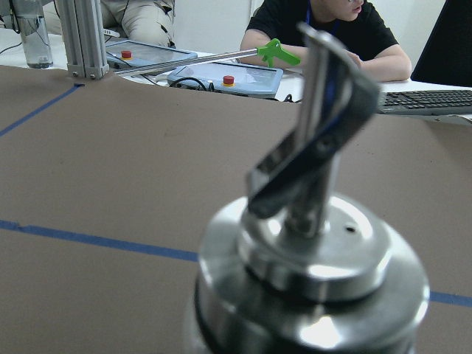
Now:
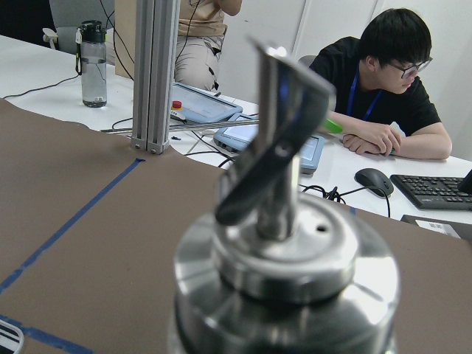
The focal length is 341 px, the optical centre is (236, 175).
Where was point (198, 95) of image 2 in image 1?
[150, 48]
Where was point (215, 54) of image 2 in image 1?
[167, 13]
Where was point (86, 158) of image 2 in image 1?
[20, 87]
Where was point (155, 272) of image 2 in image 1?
[92, 162]
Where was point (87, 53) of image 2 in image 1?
[22, 11]
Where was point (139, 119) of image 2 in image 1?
[71, 42]
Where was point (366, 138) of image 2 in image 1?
hidden
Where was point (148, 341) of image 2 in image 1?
[80, 212]
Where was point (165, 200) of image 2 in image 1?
[105, 112]
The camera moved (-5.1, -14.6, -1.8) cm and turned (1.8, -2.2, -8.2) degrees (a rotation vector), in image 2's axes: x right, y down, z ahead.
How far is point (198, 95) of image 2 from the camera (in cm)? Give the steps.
Same point in image 1: (150, 48)
Lens distortion: small
Corrected for the turn = (150, 48) rotated by (-1.8, 2.2, 8.2) degrees = (182, 51)
Disparity in y = 51 − 95 = -44 px
Pixels from centre = 51 − 175 = -124 px
Depth = (focal length × move down − pixels from centre × move ahead) ÷ disparity = (341 × (-14.6) − (-124) × (-1.8)) ÷ (-44) = (-4978.6 − 223.2) ÷ (-44) = -5201.8 ÷ (-44) = 118.2 cm
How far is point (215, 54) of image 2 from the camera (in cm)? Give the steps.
Same point in image 1: (167, 13)
Lens distortion: small
Corrected for the turn = (167, 13) rotated by (-1.8, 2.2, 8.2) degrees = (204, 20)
Disparity in y = 20 − 54 = -34 px
Pixels from centre = 20 − 175 = -155 px
Depth = (focal length × move down − pixels from centre × move ahead) ÷ disparity = (341 × (-14.6) − (-155) × (-1.8)) ÷ (-34) = (-4978.6 − 279) ÷ (-34) = -5257.6 ÷ (-34) = 154.6 cm
